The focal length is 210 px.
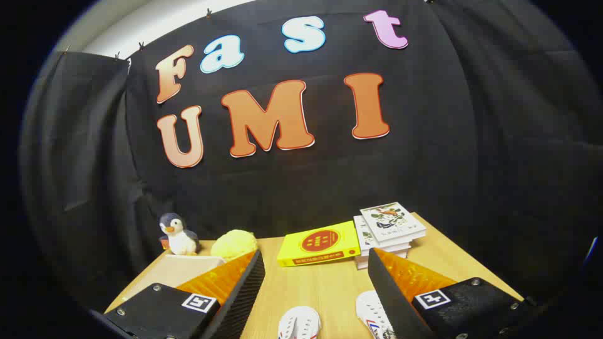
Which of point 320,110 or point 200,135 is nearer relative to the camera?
point 320,110

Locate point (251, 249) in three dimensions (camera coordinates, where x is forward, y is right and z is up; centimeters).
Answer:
(62.1, -16.9, -30.4)

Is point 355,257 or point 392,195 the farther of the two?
point 392,195

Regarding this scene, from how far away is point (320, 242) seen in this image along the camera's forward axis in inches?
24.42

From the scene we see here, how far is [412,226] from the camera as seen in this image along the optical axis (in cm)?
53.1

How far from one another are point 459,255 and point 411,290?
574mm

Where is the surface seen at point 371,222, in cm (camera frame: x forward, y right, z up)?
(62.2, 22.7, -20.0)

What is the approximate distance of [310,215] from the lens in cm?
86.6

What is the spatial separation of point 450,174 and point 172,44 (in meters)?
1.706

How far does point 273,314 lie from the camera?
0.384 meters

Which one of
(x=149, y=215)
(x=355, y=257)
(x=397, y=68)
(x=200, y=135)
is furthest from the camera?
(x=149, y=215)

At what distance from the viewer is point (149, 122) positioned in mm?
908

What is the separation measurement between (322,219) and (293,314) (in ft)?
1.789

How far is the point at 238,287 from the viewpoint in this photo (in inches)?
3.59

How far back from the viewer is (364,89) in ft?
2.471

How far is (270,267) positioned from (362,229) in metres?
0.340

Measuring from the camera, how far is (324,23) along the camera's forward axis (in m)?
0.711
